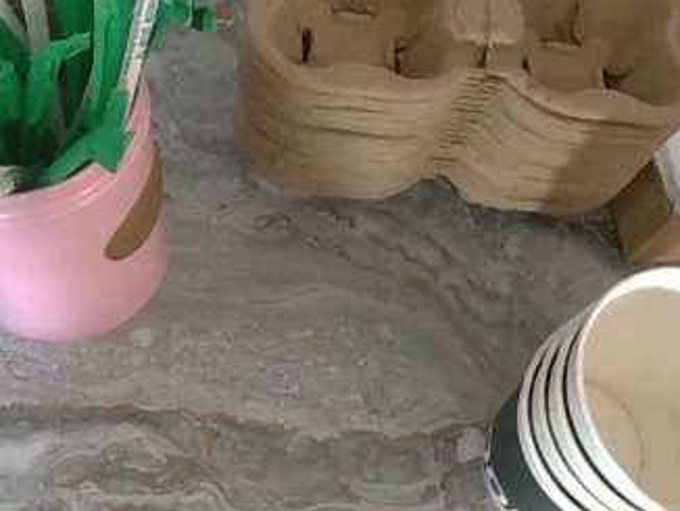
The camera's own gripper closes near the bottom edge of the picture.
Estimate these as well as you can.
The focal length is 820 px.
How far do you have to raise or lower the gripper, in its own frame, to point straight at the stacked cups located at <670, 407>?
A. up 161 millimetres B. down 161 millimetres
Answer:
B.
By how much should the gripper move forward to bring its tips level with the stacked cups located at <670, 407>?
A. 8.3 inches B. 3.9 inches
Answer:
A.
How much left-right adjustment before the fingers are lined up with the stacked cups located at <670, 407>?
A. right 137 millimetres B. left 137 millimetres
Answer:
A.
